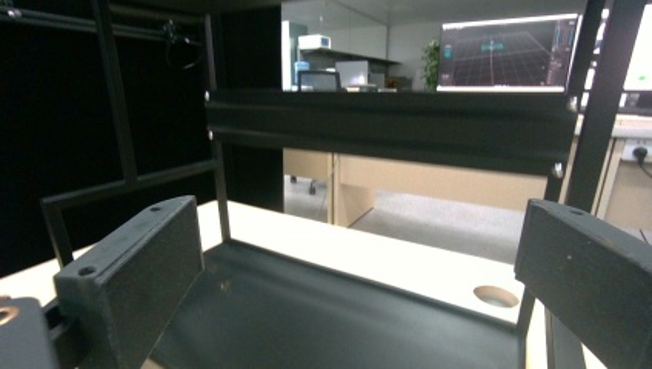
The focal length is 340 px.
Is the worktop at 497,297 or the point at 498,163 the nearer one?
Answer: The point at 498,163
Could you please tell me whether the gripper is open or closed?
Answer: The gripper is open, with its two jaws held wide apart.
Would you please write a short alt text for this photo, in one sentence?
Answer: View between two dark gripper jaws of a black metal frame on a pale surface, with an office in the background.
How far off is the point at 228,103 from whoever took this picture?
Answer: 13.0 inches
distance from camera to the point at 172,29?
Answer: 50.5 inches
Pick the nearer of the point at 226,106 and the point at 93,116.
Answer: The point at 226,106
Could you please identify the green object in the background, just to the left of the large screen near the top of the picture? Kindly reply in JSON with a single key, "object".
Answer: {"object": "plant"}
